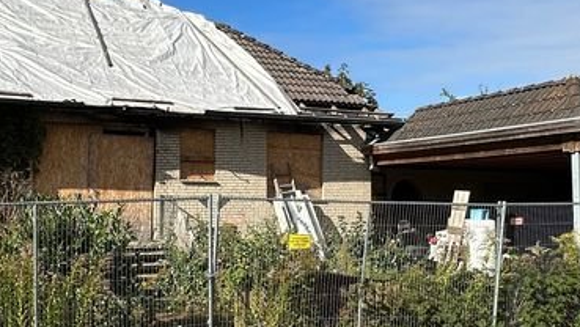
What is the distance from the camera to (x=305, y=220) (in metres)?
15.0

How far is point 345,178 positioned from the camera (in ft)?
58.7

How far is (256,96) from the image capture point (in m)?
17.1

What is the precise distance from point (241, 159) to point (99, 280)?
29.9 ft

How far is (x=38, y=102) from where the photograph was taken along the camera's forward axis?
1365cm

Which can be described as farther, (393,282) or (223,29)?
(223,29)

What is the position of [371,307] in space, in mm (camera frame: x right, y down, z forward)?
(891, 1570, 8715)

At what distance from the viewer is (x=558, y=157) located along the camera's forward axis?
16.0m

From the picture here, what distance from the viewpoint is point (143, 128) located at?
15.3m

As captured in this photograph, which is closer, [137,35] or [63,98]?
[63,98]

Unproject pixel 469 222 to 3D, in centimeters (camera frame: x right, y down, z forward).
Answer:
(258, 85, 1150)

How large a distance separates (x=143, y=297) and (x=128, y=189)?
25.0 ft

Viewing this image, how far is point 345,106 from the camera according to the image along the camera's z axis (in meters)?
18.2

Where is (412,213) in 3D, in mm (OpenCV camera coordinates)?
(1475, 595, 9598)

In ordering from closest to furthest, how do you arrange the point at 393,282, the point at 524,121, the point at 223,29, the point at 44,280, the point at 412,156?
the point at 44,280 < the point at 393,282 < the point at 524,121 < the point at 412,156 < the point at 223,29

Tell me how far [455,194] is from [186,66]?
7.21m

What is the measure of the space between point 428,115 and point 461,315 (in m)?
9.37

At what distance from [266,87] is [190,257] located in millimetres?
9721

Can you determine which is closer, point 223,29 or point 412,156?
point 412,156

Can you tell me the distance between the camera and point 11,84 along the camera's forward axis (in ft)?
46.9

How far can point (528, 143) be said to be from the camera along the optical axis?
45.8 ft

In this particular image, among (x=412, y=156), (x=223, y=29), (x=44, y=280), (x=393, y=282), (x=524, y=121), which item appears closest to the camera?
(x=44, y=280)

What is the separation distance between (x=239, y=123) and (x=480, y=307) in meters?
8.25
